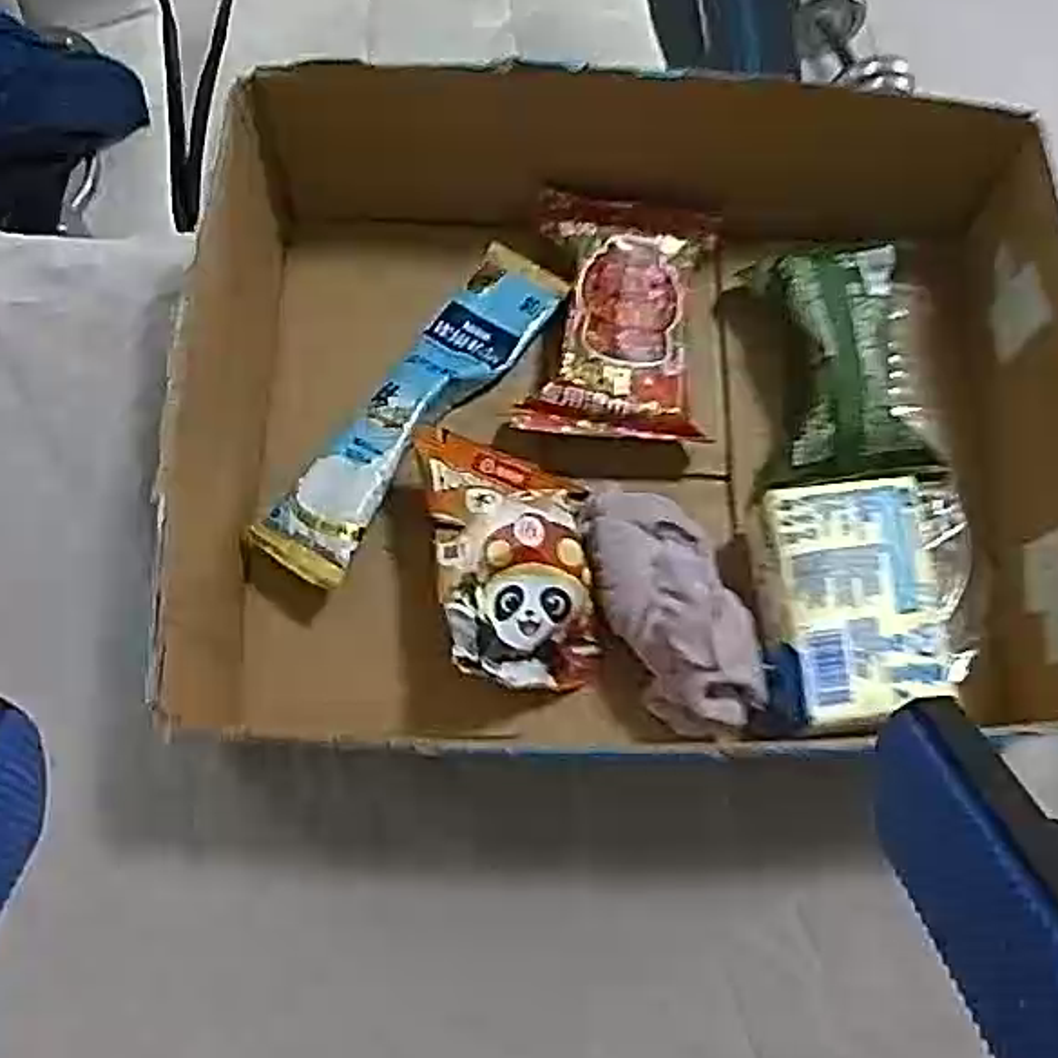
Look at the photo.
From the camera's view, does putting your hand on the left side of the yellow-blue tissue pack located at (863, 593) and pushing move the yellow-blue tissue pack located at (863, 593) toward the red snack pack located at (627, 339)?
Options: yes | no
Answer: no
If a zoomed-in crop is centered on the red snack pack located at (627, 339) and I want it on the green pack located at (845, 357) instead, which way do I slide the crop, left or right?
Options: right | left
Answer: right
